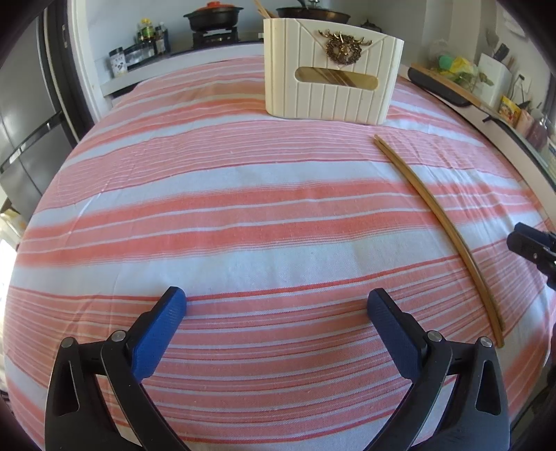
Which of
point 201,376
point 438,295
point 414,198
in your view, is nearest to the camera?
point 201,376

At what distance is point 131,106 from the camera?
30.4 cm

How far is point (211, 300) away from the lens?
0.352ft

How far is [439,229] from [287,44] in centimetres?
22.2

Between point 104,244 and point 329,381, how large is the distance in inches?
6.82

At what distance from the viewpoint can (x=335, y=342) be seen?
0.311 feet

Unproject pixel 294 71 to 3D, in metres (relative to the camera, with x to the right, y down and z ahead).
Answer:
(0.020, -0.167, 0.181)

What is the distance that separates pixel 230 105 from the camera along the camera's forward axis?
253mm

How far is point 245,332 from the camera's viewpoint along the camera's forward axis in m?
0.10

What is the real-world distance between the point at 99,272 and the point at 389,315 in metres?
0.18

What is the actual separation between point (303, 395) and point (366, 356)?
0.122ft

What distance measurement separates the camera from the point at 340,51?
156mm

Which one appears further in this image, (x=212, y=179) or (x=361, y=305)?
(x=212, y=179)

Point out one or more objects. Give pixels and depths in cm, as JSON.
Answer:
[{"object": "cream utensil holder", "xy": [332, 71], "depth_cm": 17.9}, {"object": "chopsticks", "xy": [441, 226], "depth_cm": 13.8}, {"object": "striped cloth", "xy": [243, 194], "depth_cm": 15.3}]

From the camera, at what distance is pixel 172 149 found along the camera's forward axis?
0.630ft

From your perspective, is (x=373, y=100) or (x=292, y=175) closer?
(x=292, y=175)

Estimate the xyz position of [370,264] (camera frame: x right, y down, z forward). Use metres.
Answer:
(0.058, 0.021, 0.120)

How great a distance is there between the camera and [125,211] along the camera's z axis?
0.473 feet
